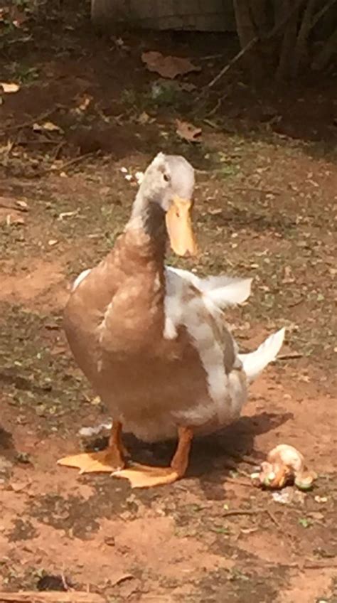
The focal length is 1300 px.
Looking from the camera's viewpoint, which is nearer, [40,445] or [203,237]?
[40,445]

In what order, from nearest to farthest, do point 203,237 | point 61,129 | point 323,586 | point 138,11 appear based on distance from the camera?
point 323,586 → point 203,237 → point 61,129 → point 138,11

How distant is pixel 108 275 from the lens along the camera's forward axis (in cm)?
329

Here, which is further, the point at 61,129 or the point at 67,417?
the point at 61,129

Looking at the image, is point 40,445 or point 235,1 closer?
point 40,445

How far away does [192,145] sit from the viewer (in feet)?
20.3

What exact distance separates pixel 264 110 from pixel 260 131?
0.88 ft

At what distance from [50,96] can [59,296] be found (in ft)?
7.05

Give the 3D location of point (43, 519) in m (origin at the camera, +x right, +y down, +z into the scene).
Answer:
(-0.31, 0.54, 3.23)

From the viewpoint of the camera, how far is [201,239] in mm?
5223

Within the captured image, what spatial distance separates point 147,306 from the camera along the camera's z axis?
10.6 ft

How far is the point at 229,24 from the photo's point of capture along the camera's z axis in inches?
288

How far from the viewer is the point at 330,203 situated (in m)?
5.76

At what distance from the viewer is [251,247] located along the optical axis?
5.22m

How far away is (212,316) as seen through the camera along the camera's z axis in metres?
3.47

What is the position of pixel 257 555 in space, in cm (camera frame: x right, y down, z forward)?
(22, 62, 317)

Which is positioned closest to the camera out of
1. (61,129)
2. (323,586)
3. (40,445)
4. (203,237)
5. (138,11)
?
(323,586)

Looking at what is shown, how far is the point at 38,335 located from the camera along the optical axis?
4.31 metres

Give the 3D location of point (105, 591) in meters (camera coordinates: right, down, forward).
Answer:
(-0.14, 0.66, 2.93)

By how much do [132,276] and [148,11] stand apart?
4.31m

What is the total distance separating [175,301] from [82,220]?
2073 mm

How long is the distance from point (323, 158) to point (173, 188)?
3.18m

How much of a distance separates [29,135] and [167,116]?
77 centimetres
